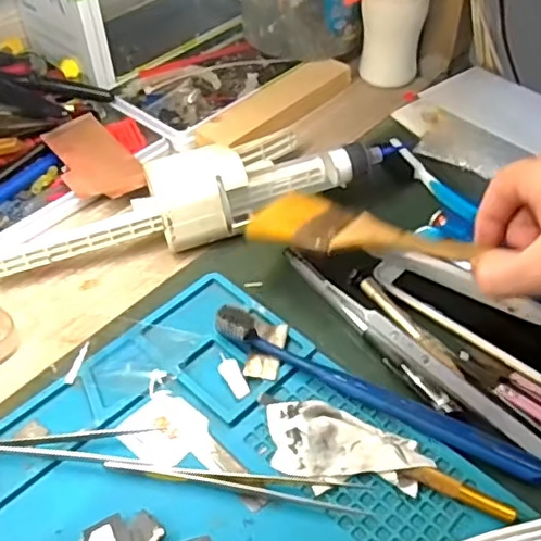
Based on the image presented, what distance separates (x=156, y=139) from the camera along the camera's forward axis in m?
0.51

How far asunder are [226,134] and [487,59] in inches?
9.26

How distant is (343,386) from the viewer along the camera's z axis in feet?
1.17

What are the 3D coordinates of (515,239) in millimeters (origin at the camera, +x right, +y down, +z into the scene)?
(133, -17, 357)

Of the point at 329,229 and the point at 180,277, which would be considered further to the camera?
the point at 180,277

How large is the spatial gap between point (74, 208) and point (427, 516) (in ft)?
1.00

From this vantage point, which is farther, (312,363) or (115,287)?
(115,287)

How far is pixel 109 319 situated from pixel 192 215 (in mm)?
82

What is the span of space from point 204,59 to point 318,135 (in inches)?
5.74

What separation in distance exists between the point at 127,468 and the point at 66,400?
0.06 metres

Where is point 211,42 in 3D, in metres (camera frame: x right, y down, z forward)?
(-0.055, -0.212, 0.616)

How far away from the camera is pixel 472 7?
515mm

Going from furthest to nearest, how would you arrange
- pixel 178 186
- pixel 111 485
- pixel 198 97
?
pixel 198 97, pixel 178 186, pixel 111 485

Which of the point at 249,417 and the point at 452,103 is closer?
the point at 249,417

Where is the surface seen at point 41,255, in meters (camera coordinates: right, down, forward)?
(-0.142, -0.009, 0.410)

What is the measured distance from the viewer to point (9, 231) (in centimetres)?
43.9

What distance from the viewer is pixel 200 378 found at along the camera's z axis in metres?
0.36

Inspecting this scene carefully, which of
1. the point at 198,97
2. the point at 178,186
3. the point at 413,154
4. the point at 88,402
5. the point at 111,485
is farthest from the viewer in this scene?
the point at 198,97

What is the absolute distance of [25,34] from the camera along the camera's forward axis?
0.57 m

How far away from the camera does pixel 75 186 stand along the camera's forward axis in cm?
46.2

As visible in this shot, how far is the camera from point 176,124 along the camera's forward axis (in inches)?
20.39

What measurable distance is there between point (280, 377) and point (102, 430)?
0.322 ft

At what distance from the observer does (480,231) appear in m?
0.36
